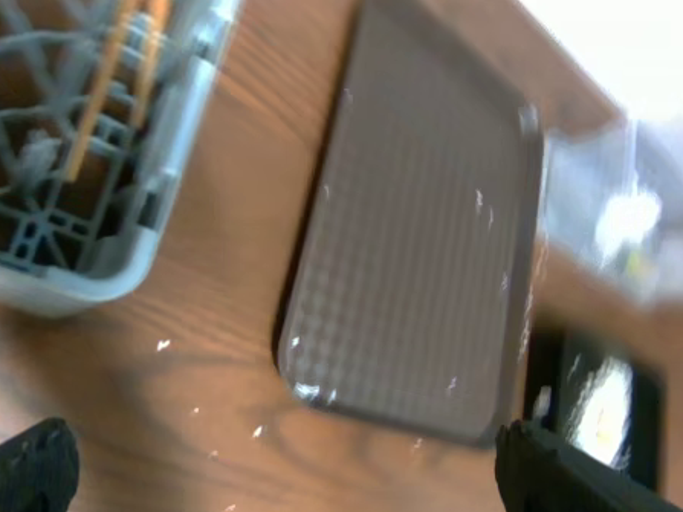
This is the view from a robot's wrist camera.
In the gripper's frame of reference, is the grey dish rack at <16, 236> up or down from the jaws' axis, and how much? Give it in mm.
29 mm down
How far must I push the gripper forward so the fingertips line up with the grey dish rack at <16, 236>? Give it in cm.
18.2 cm
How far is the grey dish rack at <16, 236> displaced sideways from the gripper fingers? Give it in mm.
147 mm left
